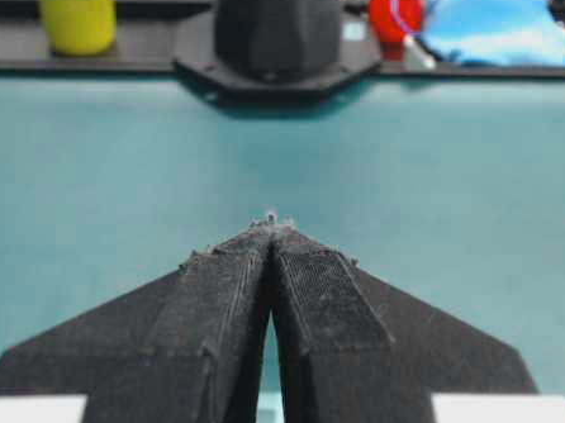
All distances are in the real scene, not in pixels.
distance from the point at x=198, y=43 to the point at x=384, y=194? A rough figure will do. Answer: 11 inches
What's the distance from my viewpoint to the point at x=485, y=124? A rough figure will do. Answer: 29 inches
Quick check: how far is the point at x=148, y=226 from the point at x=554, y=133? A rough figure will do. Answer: 15 inches
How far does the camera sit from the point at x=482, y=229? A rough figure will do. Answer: 24 inches
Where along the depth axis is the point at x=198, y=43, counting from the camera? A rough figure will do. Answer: 32 inches
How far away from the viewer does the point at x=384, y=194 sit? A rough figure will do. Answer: 25 inches
